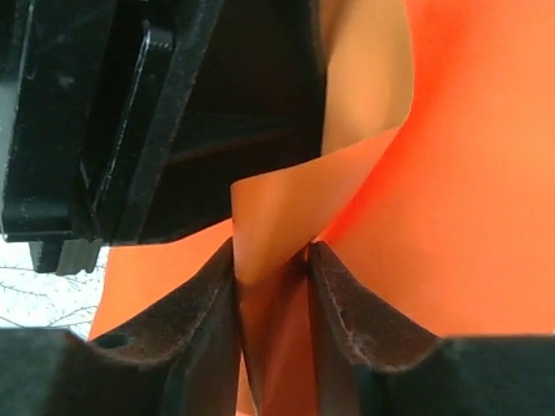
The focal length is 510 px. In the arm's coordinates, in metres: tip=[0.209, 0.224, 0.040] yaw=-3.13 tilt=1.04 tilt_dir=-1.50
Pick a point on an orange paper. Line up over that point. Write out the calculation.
Orange paper: at (514, 140)
Spot straight below the gripper: (275, 252)
Offset right in the image ≈ 0.072 m
Offset up in the image ≈ 0.035 m
Image right, in the arm's axes = (cos(yaw), sin(yaw)) = (cos(-3.13), sin(-3.13)) = (-1.000, -0.012)
Image up, in the arm's axes = (-sin(yaw), cos(yaw)) = (0.012, -1.000)
Move = offset right · image right + offset up · image up = 0.072 · (-1.000, -0.012) + 0.035 · (0.012, -1.000) = (-0.072, -0.036) m
Target = tip + move = (0.209, 0.224) + (-0.072, -0.036) = (0.137, 0.188) m
Distance to move = √((-0.072)² + (-0.036)²) = 0.080 m
Lined up before the move (within 0.02 m)? 0.080 ≥ 0.02, so no
